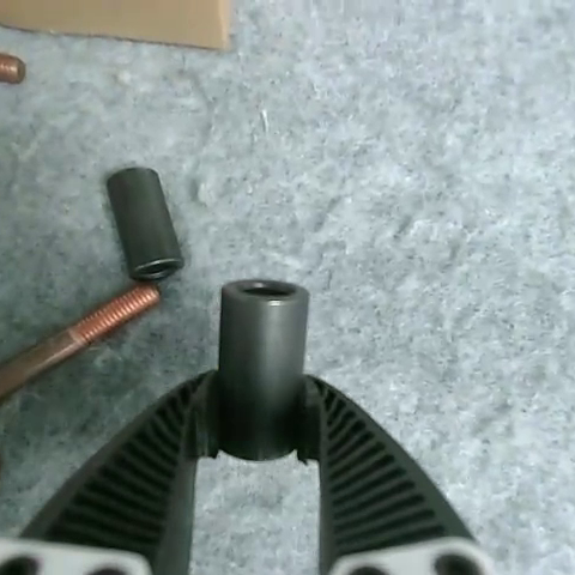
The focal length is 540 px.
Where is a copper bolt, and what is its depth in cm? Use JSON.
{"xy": [48, 352], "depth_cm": 16.7}
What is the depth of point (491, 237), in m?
0.189
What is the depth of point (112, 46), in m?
0.203
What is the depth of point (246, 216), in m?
0.189
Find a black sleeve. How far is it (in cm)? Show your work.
Location: (264, 352)
Edges: (255, 460), (265, 281)
Size in the image = sqrt((265 - 255)^2 + (460 - 281)^2) = 179 px
Real size: about 4.0 cm
Distance from the camera = focal length * real size / size in the image = 540 * 4.0 / 179 = 12.1 cm
